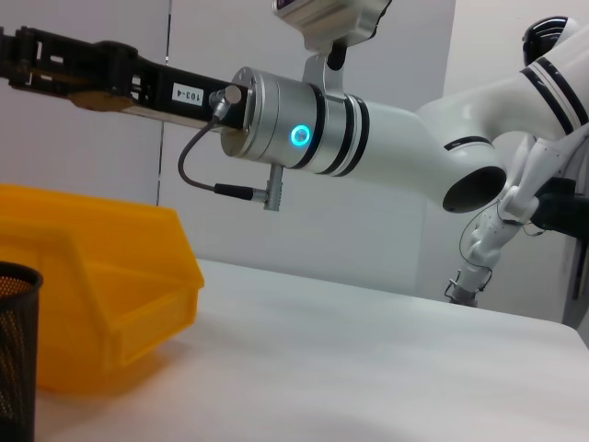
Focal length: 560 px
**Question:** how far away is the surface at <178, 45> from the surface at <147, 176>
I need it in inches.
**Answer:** 7.8in

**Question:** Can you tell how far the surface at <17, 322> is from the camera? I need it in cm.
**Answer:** 28.2cm

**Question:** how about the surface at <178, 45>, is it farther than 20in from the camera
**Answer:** yes

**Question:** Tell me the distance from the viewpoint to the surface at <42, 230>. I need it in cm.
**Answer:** 36.6cm

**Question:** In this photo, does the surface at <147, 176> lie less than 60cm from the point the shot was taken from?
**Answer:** no

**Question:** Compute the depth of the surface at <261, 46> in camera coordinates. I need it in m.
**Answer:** 0.797m

